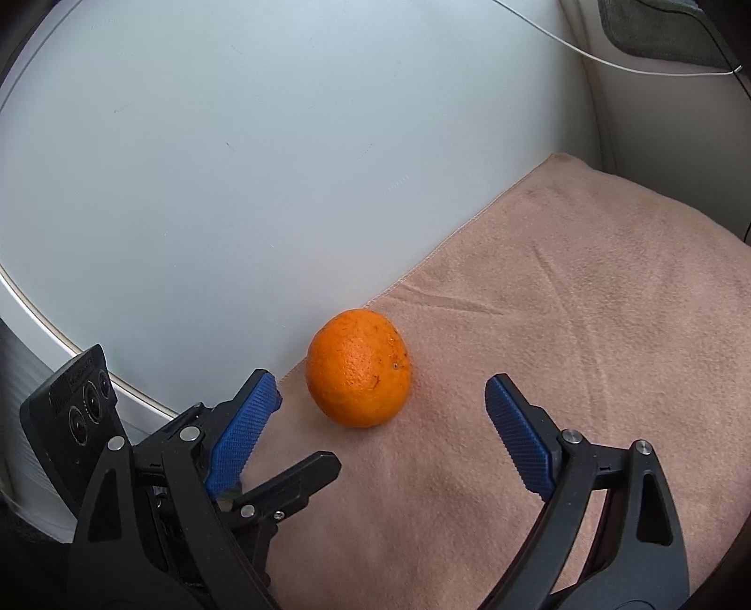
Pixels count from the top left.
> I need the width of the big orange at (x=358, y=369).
Around 6.5 cm across.
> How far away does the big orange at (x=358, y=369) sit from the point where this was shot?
15.3 cm.
